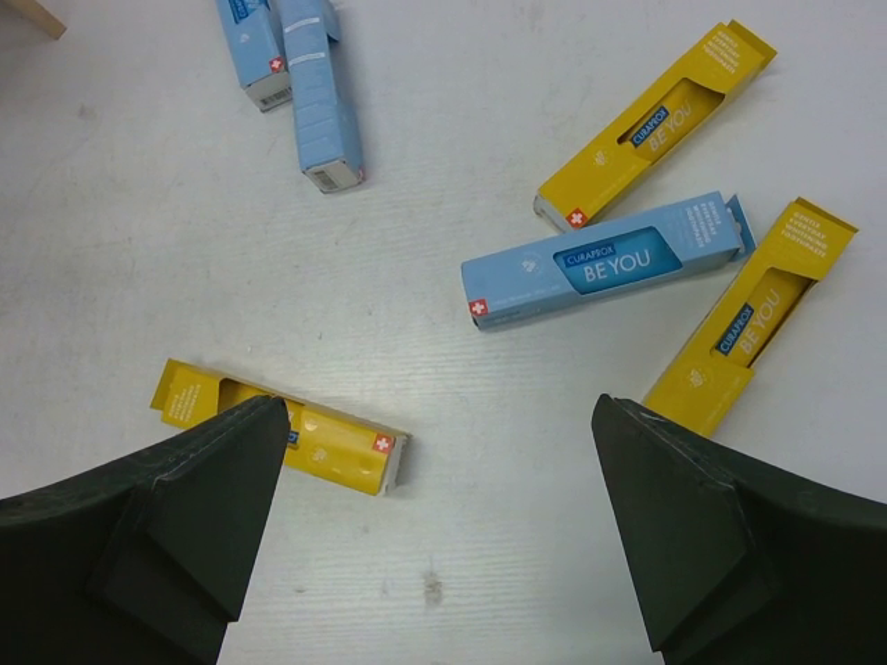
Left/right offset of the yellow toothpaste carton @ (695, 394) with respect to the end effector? right: 14.0 cm
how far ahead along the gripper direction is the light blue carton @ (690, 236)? 16.0 cm
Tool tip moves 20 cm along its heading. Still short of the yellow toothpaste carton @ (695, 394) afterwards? no
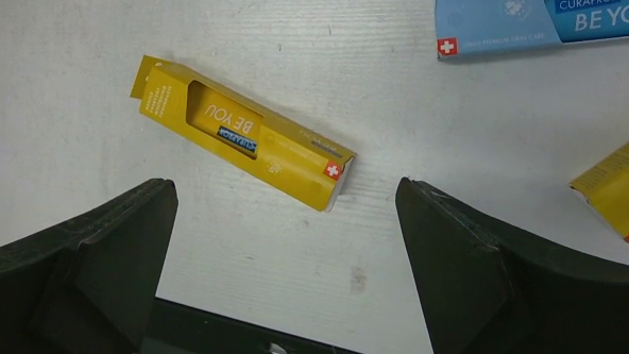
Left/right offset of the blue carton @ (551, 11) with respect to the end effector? right: 14.6 cm
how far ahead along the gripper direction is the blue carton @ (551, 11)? 10.9 cm
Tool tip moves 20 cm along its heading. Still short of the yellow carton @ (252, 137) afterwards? no
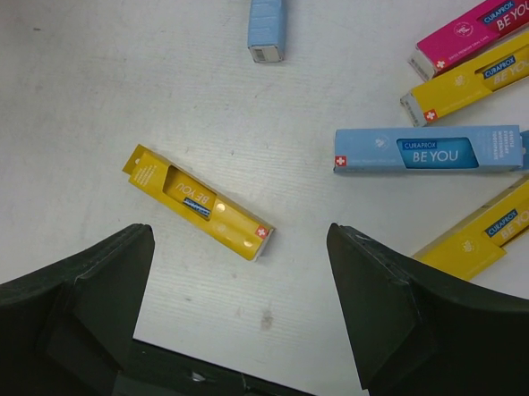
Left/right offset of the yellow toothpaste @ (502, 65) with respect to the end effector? right: 24.0 cm
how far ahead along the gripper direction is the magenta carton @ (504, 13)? 24.3 cm
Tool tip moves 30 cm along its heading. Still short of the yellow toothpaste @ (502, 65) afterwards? no
